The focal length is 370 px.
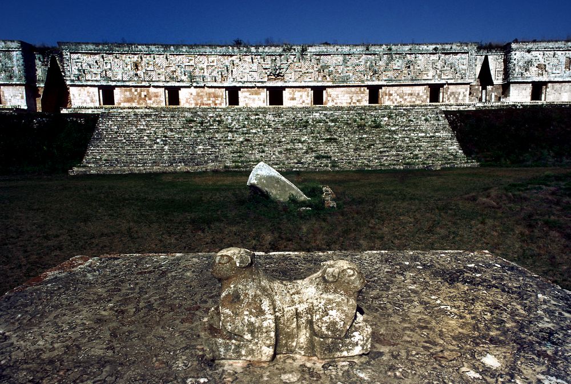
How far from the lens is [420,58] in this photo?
26250mm

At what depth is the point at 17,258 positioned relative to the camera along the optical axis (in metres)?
6.03

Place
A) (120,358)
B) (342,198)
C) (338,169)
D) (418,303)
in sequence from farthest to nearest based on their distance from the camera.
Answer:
(338,169) > (342,198) > (418,303) > (120,358)

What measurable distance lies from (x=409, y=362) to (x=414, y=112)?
21.8 meters

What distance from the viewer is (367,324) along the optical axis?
2963mm

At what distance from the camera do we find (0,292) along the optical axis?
474cm

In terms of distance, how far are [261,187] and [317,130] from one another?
39.6 feet

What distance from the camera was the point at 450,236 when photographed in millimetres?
7008

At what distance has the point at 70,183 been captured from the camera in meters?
13.9

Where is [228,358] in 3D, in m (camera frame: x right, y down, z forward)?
(-0.44, 1.28, 2.87)

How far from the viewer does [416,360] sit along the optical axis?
283 cm

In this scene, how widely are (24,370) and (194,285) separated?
172cm

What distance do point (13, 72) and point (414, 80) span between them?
2711cm

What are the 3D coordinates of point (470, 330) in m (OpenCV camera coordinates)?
(1.61, 1.20, 3.25)

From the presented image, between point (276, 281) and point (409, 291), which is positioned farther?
point (409, 291)

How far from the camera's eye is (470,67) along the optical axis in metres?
26.5

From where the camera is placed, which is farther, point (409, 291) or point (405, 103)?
point (405, 103)

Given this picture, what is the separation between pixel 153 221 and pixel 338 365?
645 centimetres

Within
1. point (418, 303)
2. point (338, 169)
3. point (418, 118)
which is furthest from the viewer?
point (418, 118)

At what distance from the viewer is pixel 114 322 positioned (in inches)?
134

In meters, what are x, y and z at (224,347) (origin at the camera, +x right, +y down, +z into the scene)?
(-0.47, 1.18, 2.84)

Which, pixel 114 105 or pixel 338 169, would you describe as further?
pixel 114 105

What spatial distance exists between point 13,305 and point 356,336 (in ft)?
11.1
